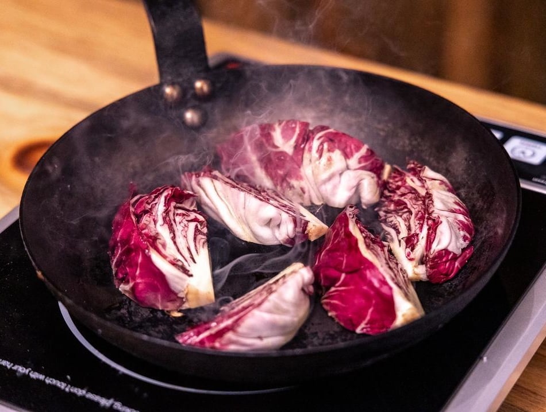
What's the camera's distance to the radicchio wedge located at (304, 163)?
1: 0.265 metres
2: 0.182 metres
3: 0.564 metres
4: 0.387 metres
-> 3
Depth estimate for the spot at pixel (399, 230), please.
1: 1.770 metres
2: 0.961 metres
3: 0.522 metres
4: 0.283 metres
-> 3
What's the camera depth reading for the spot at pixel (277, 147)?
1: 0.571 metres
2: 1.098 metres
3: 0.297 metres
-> 1
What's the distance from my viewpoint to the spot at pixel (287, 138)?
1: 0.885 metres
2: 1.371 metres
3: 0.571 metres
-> 3
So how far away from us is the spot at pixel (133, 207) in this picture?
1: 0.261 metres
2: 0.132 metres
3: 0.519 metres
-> 3
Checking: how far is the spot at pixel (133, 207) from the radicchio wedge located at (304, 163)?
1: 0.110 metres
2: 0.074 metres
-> 1
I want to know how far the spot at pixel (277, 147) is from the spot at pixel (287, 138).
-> 0.008 metres.
